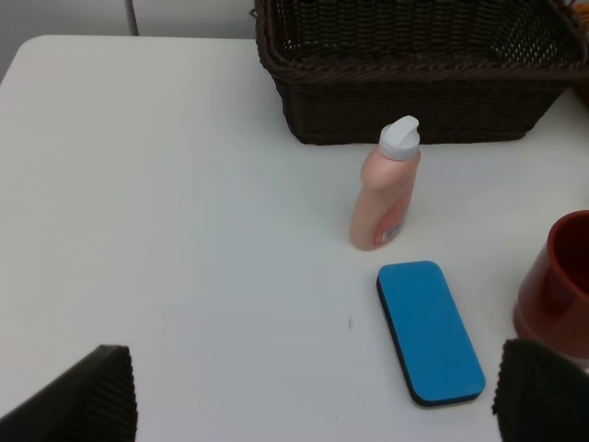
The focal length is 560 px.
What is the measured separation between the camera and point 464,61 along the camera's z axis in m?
0.659

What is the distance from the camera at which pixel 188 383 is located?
1.284 feet

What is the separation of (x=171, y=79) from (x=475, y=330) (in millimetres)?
406

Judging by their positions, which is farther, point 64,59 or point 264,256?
point 64,59

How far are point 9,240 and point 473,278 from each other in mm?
381

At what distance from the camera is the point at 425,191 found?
0.529 metres

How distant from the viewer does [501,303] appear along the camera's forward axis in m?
0.456

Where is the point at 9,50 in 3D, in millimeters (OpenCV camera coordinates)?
(-376, -226, 731)

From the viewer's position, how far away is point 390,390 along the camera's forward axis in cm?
40.0

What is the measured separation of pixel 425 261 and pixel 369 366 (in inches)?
3.96

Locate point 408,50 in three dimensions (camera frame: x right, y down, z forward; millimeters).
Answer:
(128, -206, 664)

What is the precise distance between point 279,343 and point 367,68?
0.236m

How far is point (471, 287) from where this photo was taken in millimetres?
463

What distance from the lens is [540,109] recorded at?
0.536 m

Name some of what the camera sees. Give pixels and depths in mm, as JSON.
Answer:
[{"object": "pink bottle", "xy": [386, 189], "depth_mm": 412}, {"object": "blue eraser", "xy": [430, 331], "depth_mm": 413}]

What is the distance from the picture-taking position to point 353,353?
415 mm

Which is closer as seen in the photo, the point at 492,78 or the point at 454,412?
the point at 454,412

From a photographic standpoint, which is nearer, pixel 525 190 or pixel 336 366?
pixel 336 366
